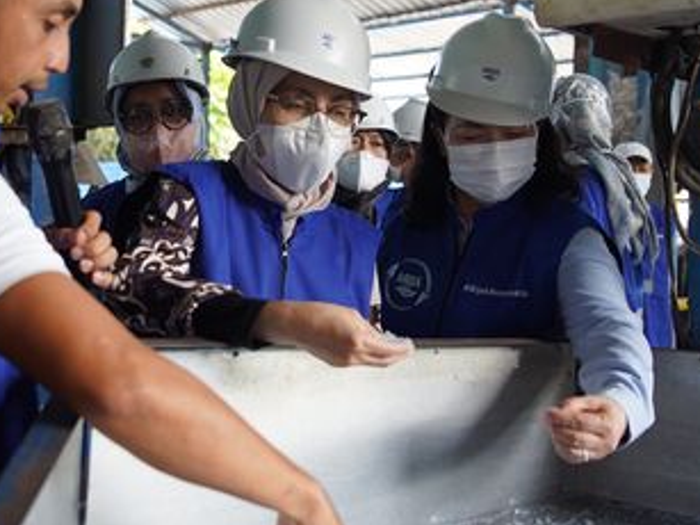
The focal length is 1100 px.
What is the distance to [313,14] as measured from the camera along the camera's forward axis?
2.34 metres

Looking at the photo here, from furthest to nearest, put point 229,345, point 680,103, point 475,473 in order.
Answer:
point 680,103 > point 475,473 > point 229,345

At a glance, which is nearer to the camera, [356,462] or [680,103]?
[356,462]

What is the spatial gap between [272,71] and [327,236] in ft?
1.27

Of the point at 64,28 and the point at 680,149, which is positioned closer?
the point at 64,28

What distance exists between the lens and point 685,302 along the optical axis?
2737 mm

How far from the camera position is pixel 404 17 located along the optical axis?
45.8 ft

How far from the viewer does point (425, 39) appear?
14.6 m

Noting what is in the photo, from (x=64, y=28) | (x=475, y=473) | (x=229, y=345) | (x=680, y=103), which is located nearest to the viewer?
(x=64, y=28)

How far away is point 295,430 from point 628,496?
33.7 inches

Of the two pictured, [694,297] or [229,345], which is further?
[694,297]

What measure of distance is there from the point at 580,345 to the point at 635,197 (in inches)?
20.9

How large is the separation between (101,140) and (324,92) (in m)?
18.3

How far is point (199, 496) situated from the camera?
1.60m

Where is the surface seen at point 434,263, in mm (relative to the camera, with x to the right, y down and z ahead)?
(192, 1, 2556)

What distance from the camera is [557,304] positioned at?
232 cm

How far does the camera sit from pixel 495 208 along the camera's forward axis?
2445 millimetres

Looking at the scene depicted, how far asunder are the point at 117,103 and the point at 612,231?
6.68ft

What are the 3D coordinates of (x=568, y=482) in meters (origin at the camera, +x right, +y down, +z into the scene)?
(0.45, 0.45, 2.31)

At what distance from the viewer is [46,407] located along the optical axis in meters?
1.33

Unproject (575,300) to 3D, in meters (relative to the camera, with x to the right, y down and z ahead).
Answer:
(0.45, 0.07, 2.23)

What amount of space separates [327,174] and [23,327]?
4.49 ft

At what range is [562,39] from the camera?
14669 mm
